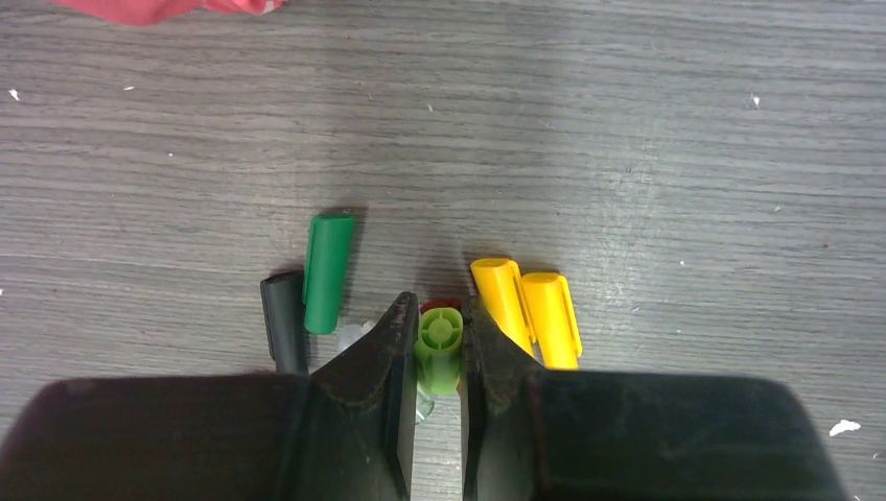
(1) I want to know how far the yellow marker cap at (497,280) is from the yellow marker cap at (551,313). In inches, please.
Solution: 0.8 inches.
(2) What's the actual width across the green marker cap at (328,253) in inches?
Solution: 0.5 inches.
